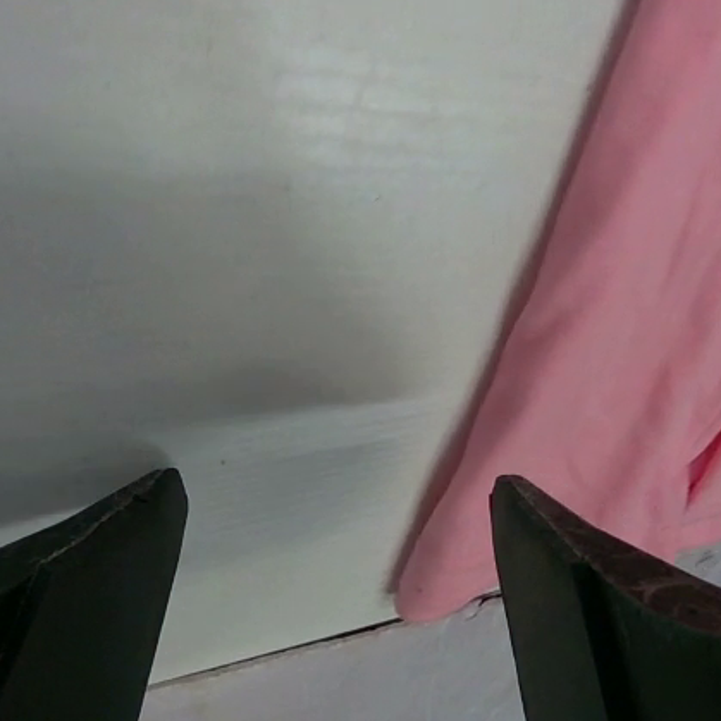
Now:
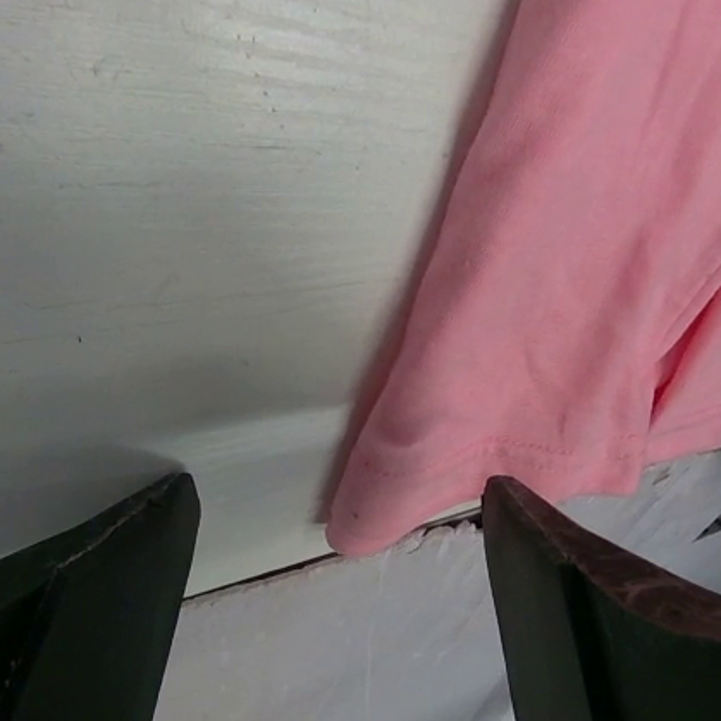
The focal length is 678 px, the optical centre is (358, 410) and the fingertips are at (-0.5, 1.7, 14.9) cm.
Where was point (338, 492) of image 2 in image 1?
[405, 570]
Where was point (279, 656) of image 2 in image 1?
[350, 703]
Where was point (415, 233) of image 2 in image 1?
[474, 377]
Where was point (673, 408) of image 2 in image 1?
[706, 498]
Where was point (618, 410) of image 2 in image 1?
[652, 506]
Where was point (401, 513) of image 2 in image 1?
[460, 588]
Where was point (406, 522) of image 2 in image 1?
[465, 594]
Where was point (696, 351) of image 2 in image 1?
out of view
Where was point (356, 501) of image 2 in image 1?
[421, 579]
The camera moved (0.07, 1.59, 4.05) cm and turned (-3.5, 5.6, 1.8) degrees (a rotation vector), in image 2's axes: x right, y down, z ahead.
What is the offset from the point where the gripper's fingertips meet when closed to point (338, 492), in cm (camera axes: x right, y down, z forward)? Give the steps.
Match in image 1: (405, 570)
Lens distortion: small
With the camera's turn undone = (405, 570) rotated by (3.5, -5.6, -1.8) degrees = (343, 526)
Parallax in y = 526 − 492 = 34 px
Pixels from centre = 526 − 410 = 116 px
Depth = (focal length × move down − pixels from centre × move ahead) ÷ parallax = (678 × 1.59 − 116 × 4.05) ÷ 34 = (1078.02 − 469.8) ÷ 34 = 608.22 ÷ 34 = 17.9 cm
Right of the camera = (x − centre x) × depth ÷ focal length = (338 − 358) × 17.9 ÷ 678 = -0.5 cm
Down from the camera = (y − centre y) × depth ÷ focal length = (492 − 410) × 17.9 ÷ 678 = 2.2 cm
From the fingertips = (right, down, depth) − fingertips = (-0.5, 2.2, 17.9) − (-0.5, 1.7, 14.9) = (0.0, 0.5, 3.0) cm
Would closing now pinch that exact spot? no
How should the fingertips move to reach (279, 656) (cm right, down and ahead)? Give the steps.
Match in image 1: (350, 703)
Lens distortion: small
With the camera's turn undone = (350, 703) rotated by (3.5, -5.6, -1.8) degrees = (293, 658)
Parallax in x = 293 − 279 = 14 px
Pixels from centre = 293 − 358 = -65 px
Depth = (focal length × move right − pixels from centre × move ahead) ÷ parallax = (678 × 0.07 − (-65) × 4.05) ÷ 14 = (47.46 − (-263.25)) ÷ 14 = 310.71 ÷ 14 = 22.2 cm
Right of the camera = (x − centre x) × depth ÷ focal length = (279 − 358) × 22.2 ÷ 678 = -2.6 cm
Down from the camera = (y − centre y) × depth ÷ focal length = (656 − 410) × 22.2 ÷ 678 = 8.1 cm
From the fingertips = (right, down, depth) − fingertips = (-2.6, 8.1, 22.2) − (-0.5, 1.7, 14.9) = (-2.1, 6.4, 7.3) cm
Would closing now pinch that exact spot? no
